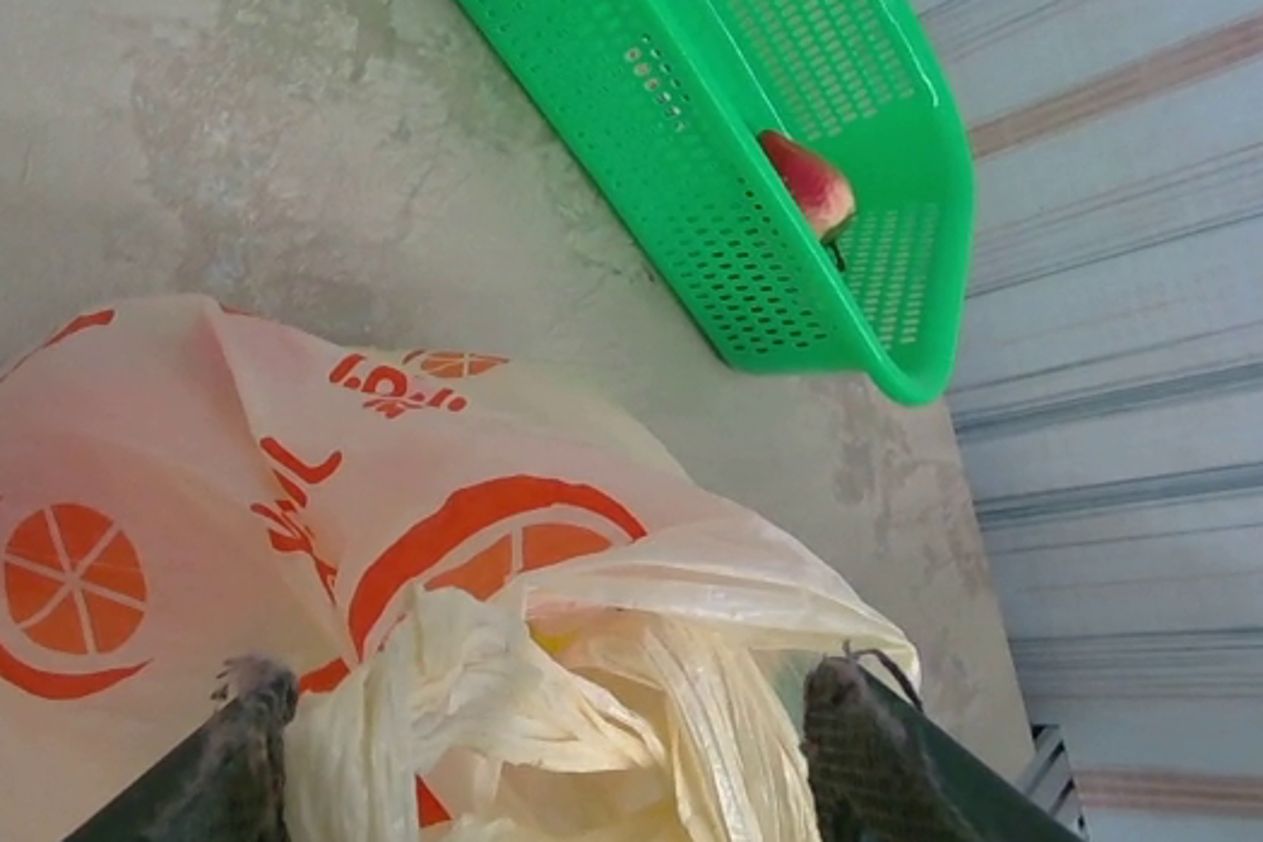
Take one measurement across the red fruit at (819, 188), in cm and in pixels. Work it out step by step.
True span: about 6.4 cm
Edge pixels: (786, 136), (844, 227)
Span in pixels = sqrt((844 - 786)^2 + (227 - 136)^2) = 108 px
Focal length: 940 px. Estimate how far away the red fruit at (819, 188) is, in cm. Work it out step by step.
Depth = focal length * true span / span in pixels = 940 * 6.4 / 108 = 55.7 cm
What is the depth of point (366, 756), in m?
0.089
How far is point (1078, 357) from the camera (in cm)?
72.4
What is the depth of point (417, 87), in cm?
38.4
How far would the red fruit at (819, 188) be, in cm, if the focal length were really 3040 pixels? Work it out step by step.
Depth = focal length * true span / span in pixels = 3040 * 6.4 / 108 = 180.1 cm
